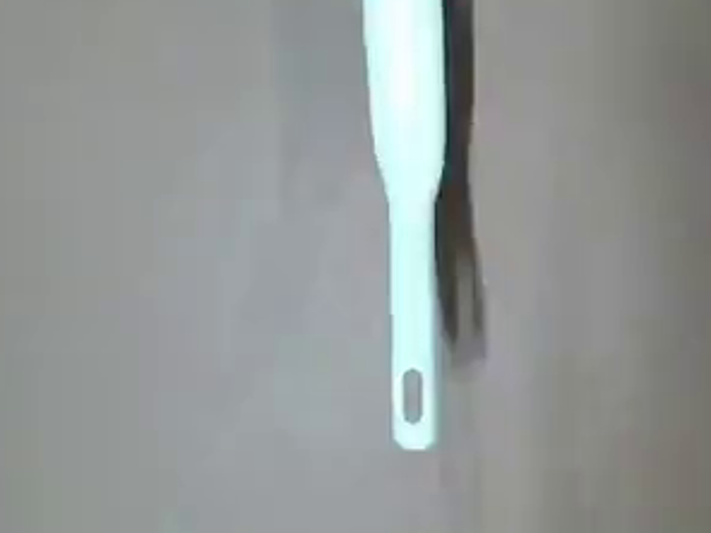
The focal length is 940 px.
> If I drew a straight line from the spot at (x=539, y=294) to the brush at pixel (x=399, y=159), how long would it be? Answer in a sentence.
It comes to 11.9 centimeters.
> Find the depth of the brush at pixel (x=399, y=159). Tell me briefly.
Depth: 48.2 centimeters.
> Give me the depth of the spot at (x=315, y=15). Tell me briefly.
52.2 centimeters or so.
